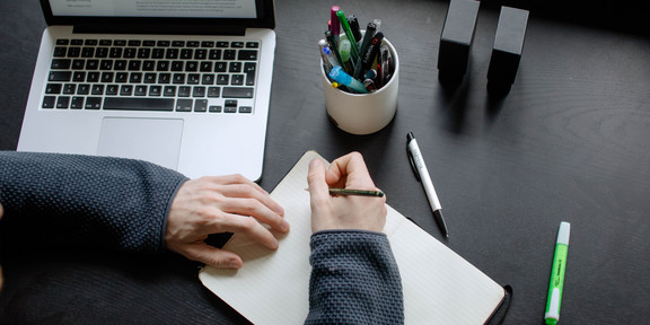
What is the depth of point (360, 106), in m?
0.802
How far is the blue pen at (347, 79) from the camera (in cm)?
73.3
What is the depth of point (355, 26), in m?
0.771
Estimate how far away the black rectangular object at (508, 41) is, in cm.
80.0
